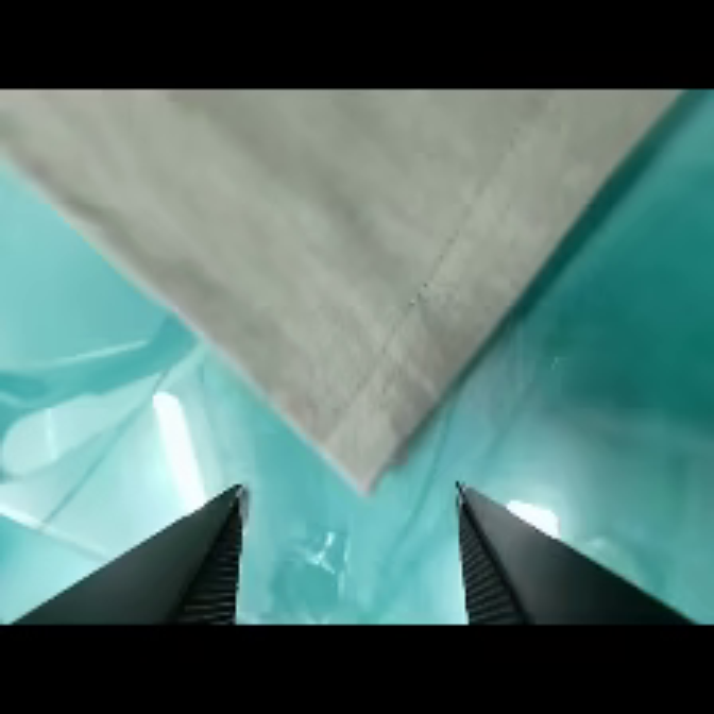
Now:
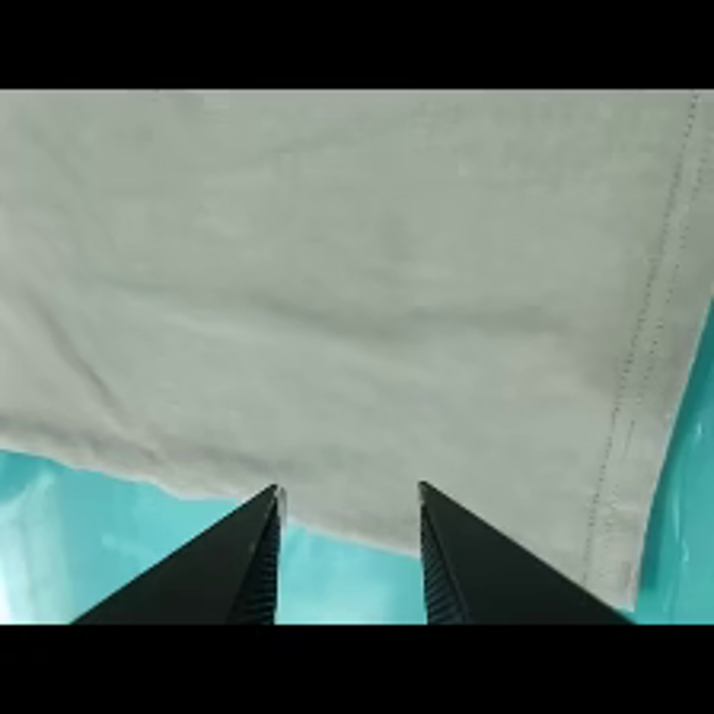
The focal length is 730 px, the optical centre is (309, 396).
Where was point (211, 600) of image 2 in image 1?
on the gripper
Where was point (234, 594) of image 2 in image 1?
on the gripper
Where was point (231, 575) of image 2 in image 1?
on the gripper
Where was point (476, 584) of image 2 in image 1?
on the gripper
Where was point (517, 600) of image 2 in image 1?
on the gripper
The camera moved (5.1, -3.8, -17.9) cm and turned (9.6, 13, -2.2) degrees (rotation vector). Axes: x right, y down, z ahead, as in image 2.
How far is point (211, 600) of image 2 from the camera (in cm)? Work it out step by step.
In image 1: it moves with the camera, so can't triangulate
Estimated depth: about 11.3 cm
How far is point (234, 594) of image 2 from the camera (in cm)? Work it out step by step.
In image 1: it moves with the camera, so can't triangulate
Estimated depth: about 12.3 cm
